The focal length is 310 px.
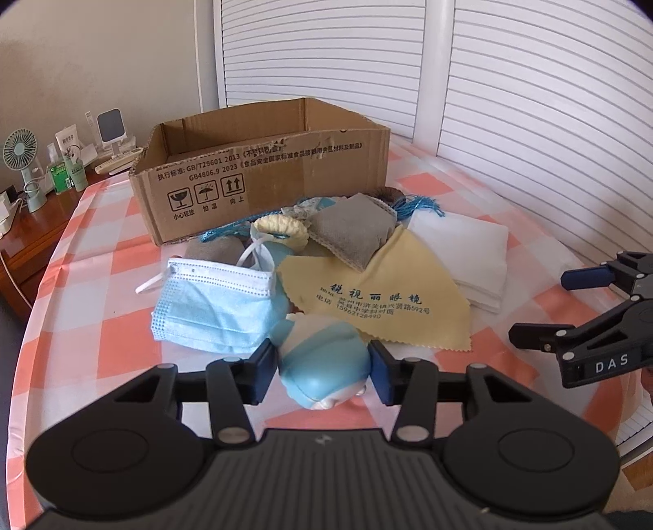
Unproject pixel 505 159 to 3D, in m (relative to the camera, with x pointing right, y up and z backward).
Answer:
(0.287, 0.177, -0.391)

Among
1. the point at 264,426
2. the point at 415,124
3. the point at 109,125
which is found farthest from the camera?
the point at 109,125

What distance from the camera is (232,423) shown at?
0.202 ft

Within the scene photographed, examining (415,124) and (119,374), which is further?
(415,124)

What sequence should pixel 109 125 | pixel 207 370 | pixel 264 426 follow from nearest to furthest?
pixel 207 370 → pixel 264 426 → pixel 109 125

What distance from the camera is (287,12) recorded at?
0.528m

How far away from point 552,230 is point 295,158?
0.417m

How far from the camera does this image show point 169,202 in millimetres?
231

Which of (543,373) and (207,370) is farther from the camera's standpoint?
(543,373)

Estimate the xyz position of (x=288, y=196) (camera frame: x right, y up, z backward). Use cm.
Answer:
(-3.2, 7.1, -27.9)

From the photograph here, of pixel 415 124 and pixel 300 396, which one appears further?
pixel 415 124

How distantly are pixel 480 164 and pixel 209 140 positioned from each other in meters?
0.437

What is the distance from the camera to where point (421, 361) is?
0.313ft

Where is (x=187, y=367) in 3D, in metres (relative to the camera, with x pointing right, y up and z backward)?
(-0.084, -0.059, -0.169)

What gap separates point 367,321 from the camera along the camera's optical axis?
7.61 inches

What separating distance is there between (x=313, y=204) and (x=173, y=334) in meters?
0.161

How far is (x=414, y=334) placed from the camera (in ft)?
0.608

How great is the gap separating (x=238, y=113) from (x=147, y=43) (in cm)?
63.4

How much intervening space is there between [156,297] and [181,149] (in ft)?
0.989

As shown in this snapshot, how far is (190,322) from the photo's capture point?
0.550 feet

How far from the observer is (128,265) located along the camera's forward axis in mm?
240

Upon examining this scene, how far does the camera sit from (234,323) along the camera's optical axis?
165mm

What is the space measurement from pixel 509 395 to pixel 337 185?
0.257 metres
